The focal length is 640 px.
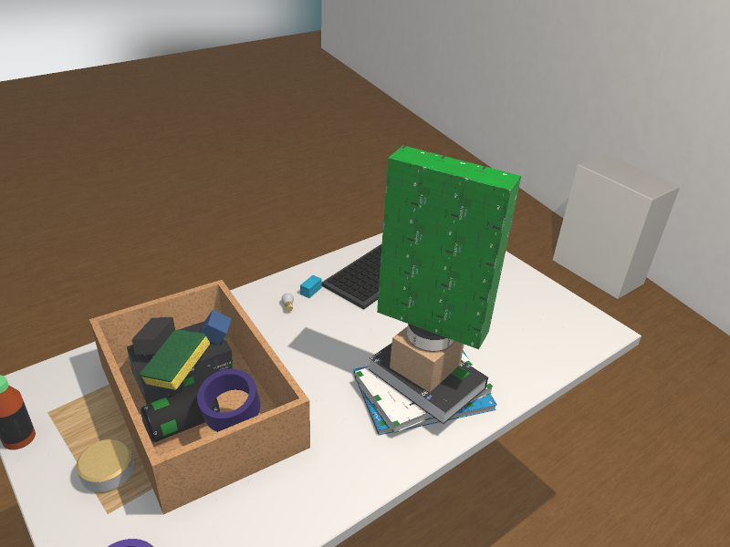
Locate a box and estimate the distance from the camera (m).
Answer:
(443,242), 1.011 m

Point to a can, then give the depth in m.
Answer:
(173, 414), 1.096 m

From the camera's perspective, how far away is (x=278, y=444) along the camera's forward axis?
1.073 metres

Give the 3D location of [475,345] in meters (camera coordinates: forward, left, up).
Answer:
(1.087, -0.187, -0.121)

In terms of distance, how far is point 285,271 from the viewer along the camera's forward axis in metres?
1.549

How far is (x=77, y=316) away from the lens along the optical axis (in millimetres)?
2672

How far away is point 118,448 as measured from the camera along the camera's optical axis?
1.065m

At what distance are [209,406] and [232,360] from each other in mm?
145

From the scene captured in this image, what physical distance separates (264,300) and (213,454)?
507mm

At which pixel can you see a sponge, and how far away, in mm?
[175,359], 1126 mm

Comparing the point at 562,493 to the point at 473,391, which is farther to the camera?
the point at 562,493

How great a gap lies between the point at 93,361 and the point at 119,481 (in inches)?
12.62

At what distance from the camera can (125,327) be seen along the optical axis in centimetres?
123.2

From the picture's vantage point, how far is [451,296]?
105.9cm

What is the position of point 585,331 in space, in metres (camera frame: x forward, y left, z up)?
(1.417, -0.486, -0.128)

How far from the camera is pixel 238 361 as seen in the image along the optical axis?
128.8cm

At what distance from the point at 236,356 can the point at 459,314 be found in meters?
0.487

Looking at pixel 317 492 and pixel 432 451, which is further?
pixel 432 451

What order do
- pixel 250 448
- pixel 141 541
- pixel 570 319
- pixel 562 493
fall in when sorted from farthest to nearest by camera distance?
1. pixel 562 493
2. pixel 570 319
3. pixel 250 448
4. pixel 141 541

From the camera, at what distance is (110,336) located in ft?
4.020
